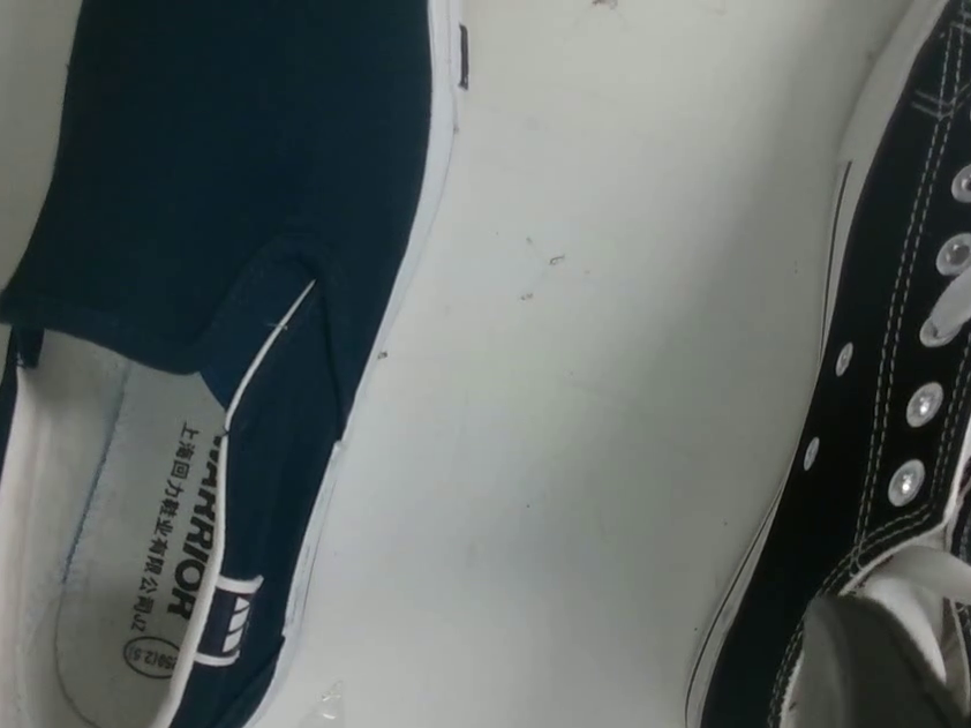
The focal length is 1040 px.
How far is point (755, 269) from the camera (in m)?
0.301
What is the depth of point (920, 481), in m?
0.212
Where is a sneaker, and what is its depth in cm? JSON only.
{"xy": [198, 298], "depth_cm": 22.8}
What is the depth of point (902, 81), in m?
0.264
